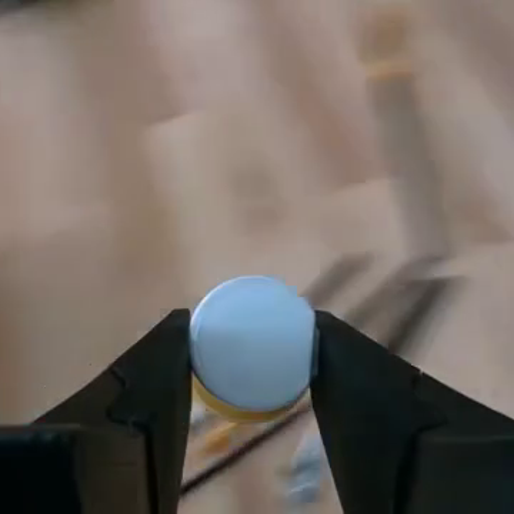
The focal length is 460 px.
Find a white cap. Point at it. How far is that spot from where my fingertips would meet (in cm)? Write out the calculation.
Where the fingertips would meet: at (251, 342), depth ≈ 11.0 cm
White cap: at (252, 323), depth ≈ 9.9 cm
Forward = object depth - fingertip depth = 9.9 - 11.0 = -1.1 cm
Right of the fingertips ≈ -0.1 cm
Down from the fingertips ≈ -0.6 cm
Total distance = √(forward² + right² + down²) = √((-1.1)² + (-0.1)² + (-0.6)²) = 1.3 cm
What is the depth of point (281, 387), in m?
0.096
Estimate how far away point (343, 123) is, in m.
0.313
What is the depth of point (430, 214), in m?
0.281
